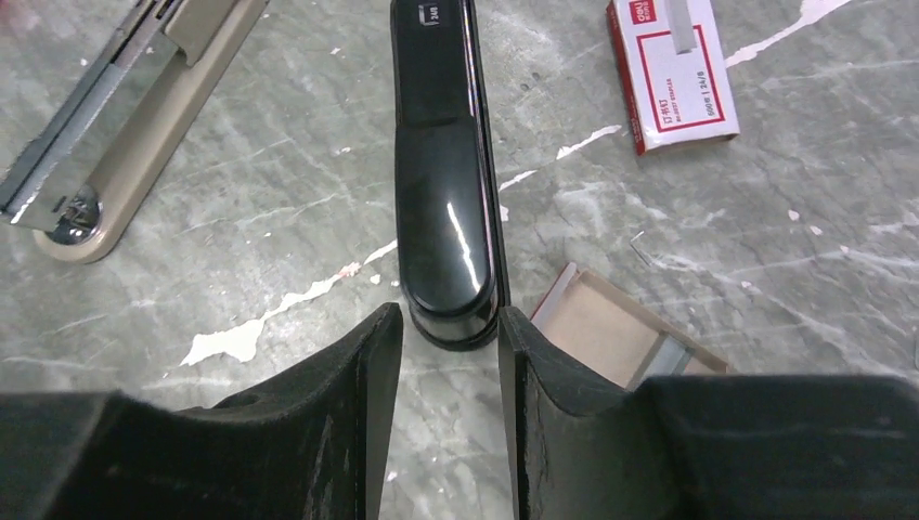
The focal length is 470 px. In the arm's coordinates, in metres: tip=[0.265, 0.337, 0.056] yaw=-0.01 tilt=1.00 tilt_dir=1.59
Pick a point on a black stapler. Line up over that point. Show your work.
Black stapler: pixel (448, 221)
Spot straight below the gripper: (449, 316)
Error right in the picture ~ 0.001 m
Error up in the picture ~ 0.027 m
Picture right, in the arm's axes = (cos(yaw), sin(yaw)) = (cos(-0.01), sin(-0.01)) = (1.000, -0.010)
Picture up, in the arm's axes = (-sin(yaw), cos(yaw)) = (0.010, 1.000)
Move = error right * picture right + error up * picture up = 0.001 * (1.000, -0.010) + 0.027 * (0.010, 1.000) = (0.001, 0.027) m
Goal = tip + move = (0.265, 0.337) + (0.001, 0.027) = (0.266, 0.364) m
Length of the move = sqrt(0.001**2 + 0.027**2) = 0.027 m
Lined up already (within 0.02 m)? 0.027 >= 0.02, so no
